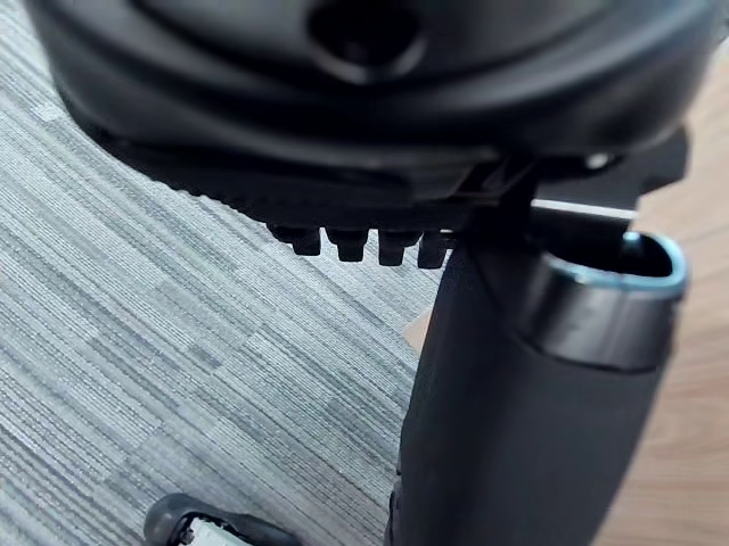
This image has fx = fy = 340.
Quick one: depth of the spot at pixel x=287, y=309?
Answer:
53.4 centimetres
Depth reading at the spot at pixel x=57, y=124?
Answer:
52.4 centimetres
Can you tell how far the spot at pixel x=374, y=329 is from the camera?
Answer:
57.1 centimetres
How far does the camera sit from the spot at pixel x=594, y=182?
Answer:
4.8 centimetres
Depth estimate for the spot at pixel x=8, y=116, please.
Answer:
50.2 centimetres
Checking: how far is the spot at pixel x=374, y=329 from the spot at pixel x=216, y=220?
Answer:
31.4 centimetres
